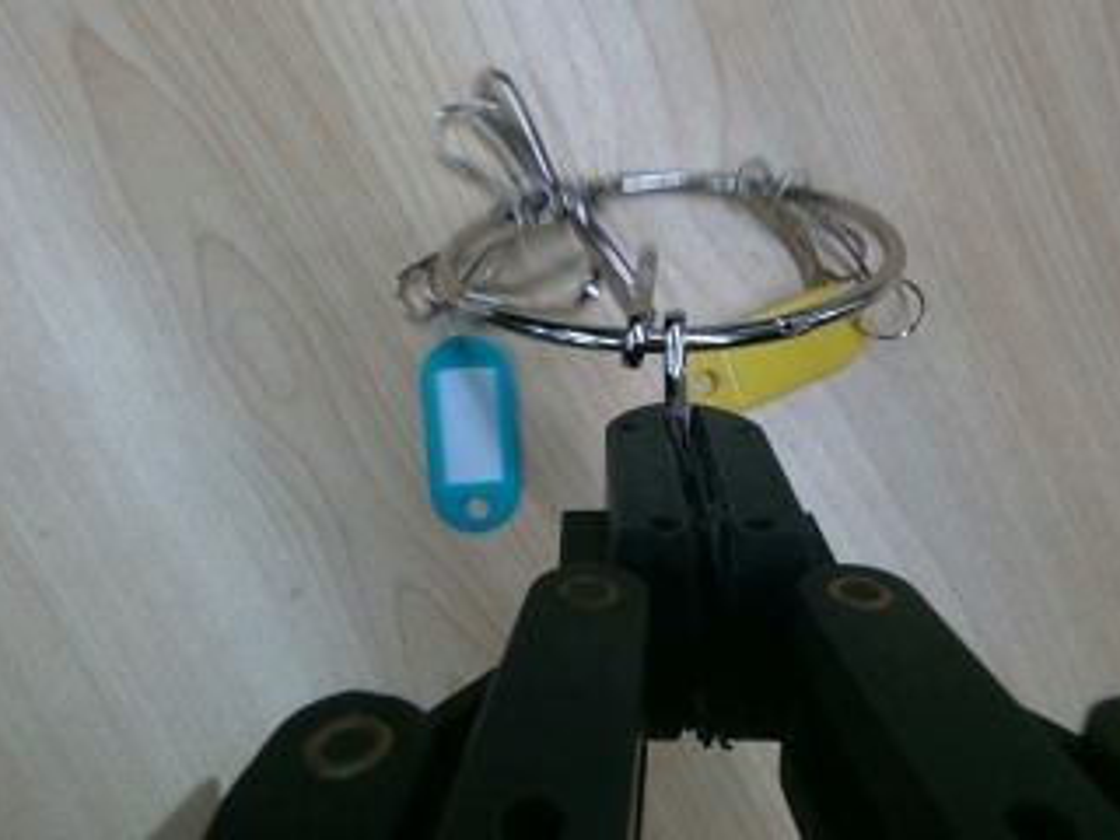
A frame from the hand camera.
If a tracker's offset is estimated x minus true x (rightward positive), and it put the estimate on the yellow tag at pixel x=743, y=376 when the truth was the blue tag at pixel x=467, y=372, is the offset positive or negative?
positive

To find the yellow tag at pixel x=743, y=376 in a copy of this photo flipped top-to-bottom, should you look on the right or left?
right

